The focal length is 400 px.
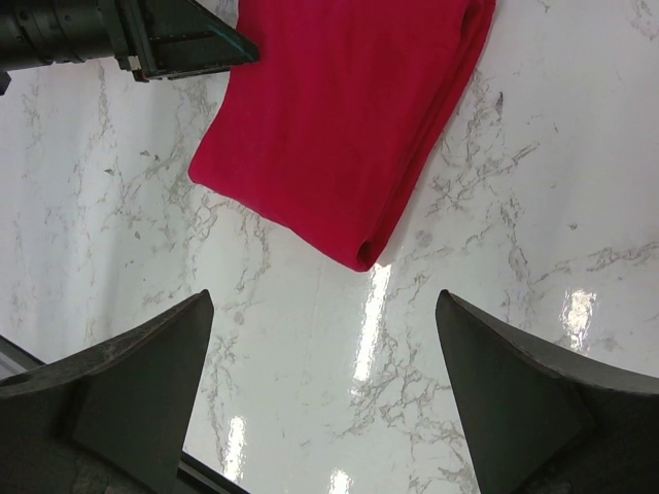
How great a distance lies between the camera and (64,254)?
1.713ft

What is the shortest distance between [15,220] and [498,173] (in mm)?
642

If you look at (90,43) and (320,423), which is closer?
(90,43)

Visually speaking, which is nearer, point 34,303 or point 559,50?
point 559,50

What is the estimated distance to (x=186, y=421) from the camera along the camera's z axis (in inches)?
4.90

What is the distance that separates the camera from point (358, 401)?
0.33 m

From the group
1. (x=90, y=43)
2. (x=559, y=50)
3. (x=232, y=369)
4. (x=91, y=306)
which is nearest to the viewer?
(x=559, y=50)

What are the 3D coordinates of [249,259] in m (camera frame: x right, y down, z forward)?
(-0.073, 0.011, 0.379)

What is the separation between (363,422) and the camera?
0.33 metres

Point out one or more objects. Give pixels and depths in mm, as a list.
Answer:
- folded crimson t-shirt (340, 113): 291 mm

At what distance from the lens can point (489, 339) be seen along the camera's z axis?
10.1cm

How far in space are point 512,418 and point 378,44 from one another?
0.26 metres

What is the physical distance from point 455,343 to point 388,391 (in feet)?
0.68

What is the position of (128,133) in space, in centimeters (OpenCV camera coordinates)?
(-22.6, -13.0, 45.2)

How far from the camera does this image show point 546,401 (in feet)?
0.25

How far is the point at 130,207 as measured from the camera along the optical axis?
1.493 feet

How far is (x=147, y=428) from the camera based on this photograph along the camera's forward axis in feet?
0.32

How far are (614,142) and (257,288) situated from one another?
0.959 feet
